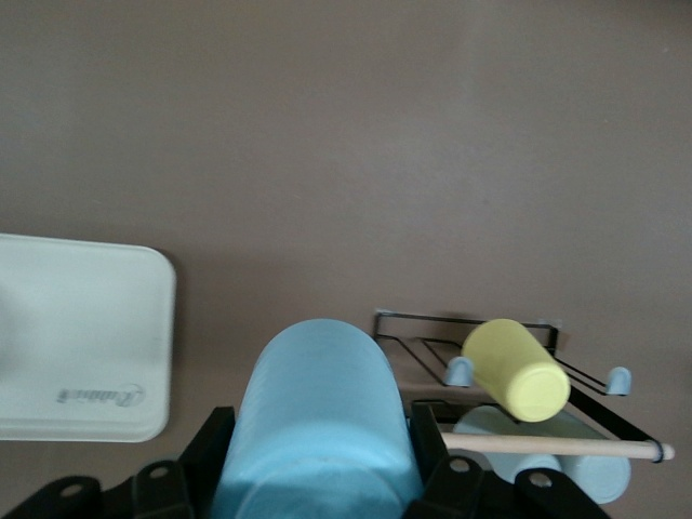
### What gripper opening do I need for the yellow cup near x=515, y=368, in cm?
6.5 centimetres

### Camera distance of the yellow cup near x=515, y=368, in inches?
14.3 inches

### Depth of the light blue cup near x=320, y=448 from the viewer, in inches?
4.4 inches

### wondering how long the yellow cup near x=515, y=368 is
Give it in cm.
10.2 centimetres

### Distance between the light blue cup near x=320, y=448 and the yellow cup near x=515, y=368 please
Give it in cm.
29.6 centimetres

